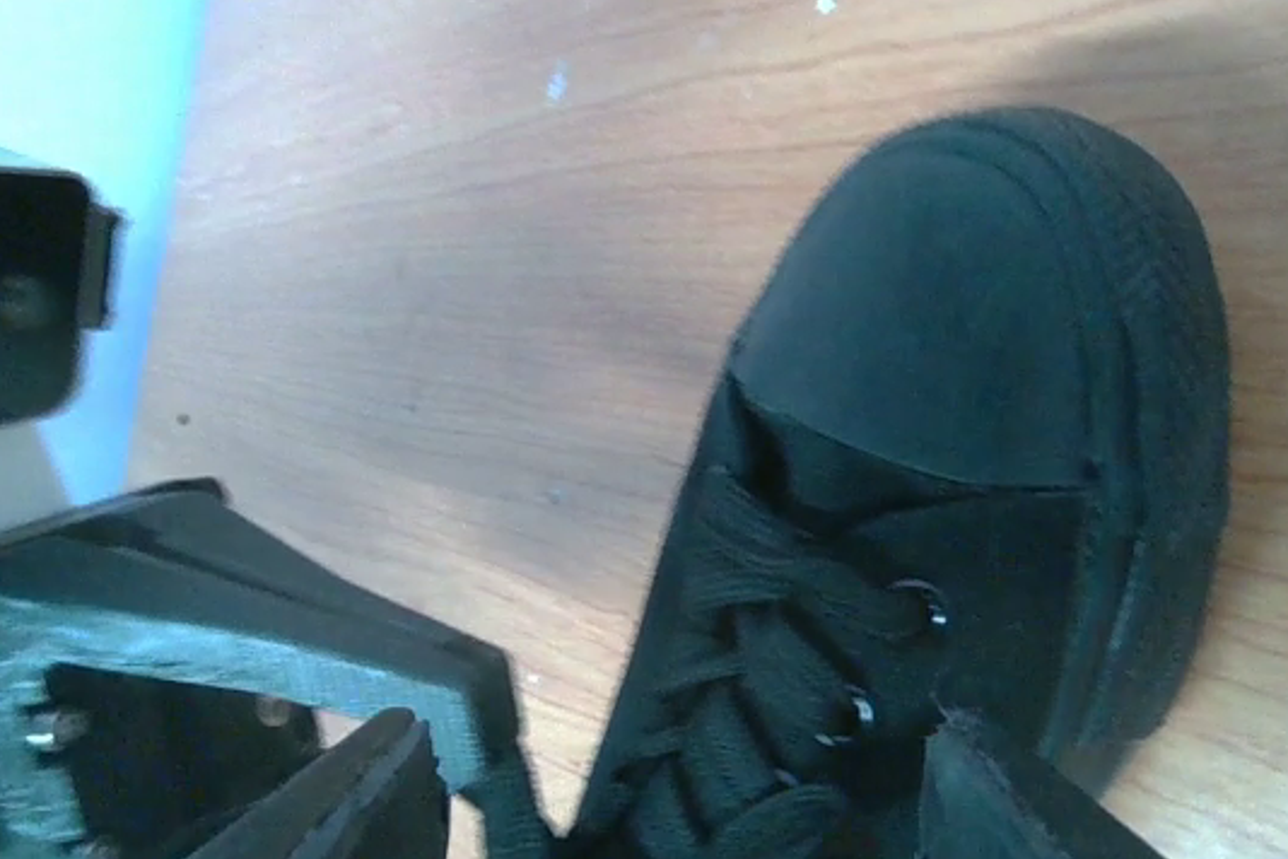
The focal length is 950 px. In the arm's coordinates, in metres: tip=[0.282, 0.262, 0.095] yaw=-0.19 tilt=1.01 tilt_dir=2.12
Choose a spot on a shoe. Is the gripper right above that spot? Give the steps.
Shoe: pixel (949, 505)
Going straight down, the gripper lands at: (679, 760)
Gap right in the image ≈ 0.009 m
Gap up in the image ≈ 0.029 m
Image right, in the arm's axes = (cos(yaw), sin(yaw)) = (cos(-0.19), sin(-0.19)) = (0.982, -0.189)
Image up, in the arm's axes = (-sin(yaw), cos(yaw)) = (0.189, 0.982)
Move = gap right * image right + gap up * image up = 0.009 * (0.982, -0.189) + 0.029 * (0.189, 0.982) = (0.014, 0.027) m
Target = tip + move = (0.282, 0.262) + (0.014, 0.027) = (0.296, 0.289) m
Length of the move = sqrt(0.014^2 + 0.027^2) = 0.030 m
Lined up (within 0.02 m)? 0.030 >= 0.02, so no
